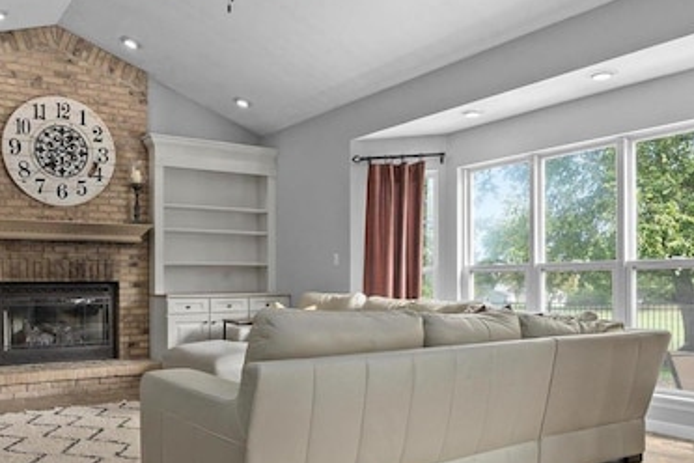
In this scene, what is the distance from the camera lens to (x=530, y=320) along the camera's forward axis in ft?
10.6

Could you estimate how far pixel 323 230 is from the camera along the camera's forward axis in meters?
6.49

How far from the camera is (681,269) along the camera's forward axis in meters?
4.49

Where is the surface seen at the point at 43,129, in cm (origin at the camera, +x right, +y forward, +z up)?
(-294, 595, 98)

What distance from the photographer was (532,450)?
9.95 ft

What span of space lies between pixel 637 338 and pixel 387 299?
213cm

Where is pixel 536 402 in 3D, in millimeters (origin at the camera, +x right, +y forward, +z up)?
(881, 2969, -806)

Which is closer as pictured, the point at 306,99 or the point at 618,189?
the point at 618,189

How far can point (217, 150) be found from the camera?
6.81 metres

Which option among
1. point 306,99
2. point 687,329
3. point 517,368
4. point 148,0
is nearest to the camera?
point 517,368

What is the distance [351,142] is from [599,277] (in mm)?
2525

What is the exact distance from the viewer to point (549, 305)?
17.2 feet

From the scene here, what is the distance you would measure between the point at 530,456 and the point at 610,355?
0.69m

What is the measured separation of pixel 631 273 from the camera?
15.5ft

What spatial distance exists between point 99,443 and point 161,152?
3512mm

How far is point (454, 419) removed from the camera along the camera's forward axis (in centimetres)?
260

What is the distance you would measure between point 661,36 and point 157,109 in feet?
15.7

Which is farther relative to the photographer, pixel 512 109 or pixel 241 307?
pixel 241 307

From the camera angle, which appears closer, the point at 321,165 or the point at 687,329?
the point at 687,329

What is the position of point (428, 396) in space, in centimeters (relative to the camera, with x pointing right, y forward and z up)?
(32, 246, -65)

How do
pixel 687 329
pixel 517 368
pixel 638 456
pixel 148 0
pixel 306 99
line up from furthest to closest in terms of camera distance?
pixel 306 99 > pixel 148 0 > pixel 687 329 > pixel 638 456 > pixel 517 368

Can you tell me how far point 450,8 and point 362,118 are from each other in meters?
1.64

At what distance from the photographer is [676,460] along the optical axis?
3.70m
